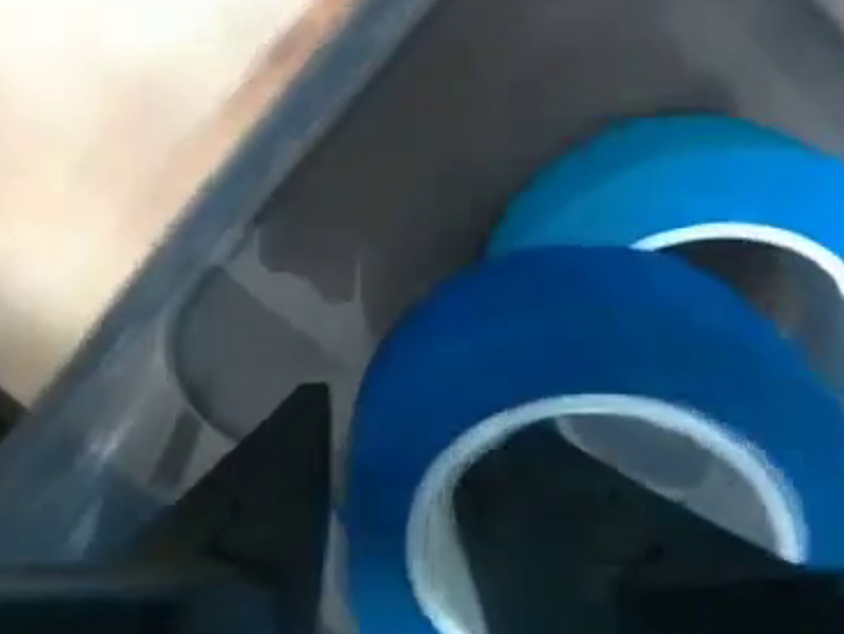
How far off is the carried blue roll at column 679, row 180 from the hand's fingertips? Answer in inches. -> 2.0
